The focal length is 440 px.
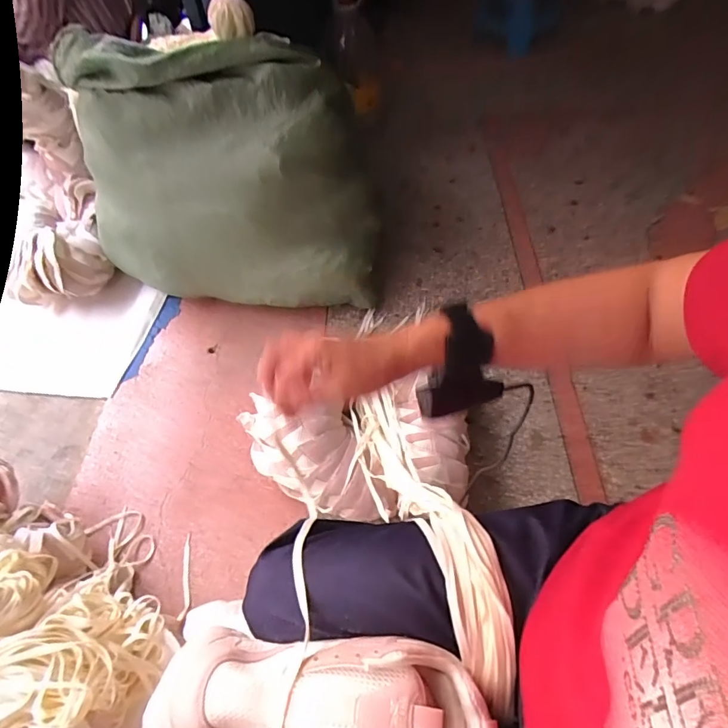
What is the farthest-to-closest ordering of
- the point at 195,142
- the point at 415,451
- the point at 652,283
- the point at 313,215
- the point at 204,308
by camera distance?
the point at 204,308 → the point at 313,215 → the point at 195,142 → the point at 415,451 → the point at 652,283

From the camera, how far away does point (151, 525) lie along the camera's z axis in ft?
2.867

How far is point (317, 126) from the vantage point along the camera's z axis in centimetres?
93.2

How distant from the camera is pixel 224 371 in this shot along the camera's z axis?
1.089m

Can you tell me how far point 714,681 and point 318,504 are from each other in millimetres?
717

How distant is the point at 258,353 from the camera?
1.083 m

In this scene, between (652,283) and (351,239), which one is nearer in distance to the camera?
(652,283)

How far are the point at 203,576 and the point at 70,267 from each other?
2.803 feet

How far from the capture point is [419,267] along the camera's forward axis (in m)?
1.289

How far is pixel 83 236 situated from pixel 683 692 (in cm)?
143.6

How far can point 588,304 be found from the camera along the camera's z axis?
334 millimetres

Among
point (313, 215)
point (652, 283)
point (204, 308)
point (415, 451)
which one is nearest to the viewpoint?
point (652, 283)

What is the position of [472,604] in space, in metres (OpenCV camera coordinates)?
(0.093, 0.206, 0.381)

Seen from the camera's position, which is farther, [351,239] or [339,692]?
[351,239]

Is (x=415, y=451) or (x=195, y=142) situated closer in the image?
(x=415, y=451)

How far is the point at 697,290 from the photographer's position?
268 mm

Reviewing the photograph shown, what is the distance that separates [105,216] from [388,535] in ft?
3.318

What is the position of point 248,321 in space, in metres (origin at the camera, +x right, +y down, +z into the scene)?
(-0.299, -0.110, 1.148)

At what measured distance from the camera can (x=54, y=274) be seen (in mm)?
1126

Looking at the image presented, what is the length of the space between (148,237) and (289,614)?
91.0 centimetres

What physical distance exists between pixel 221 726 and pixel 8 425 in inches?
40.31

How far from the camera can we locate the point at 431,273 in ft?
4.254

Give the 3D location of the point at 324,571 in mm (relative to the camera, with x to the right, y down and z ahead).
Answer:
(-36, 191, 409)
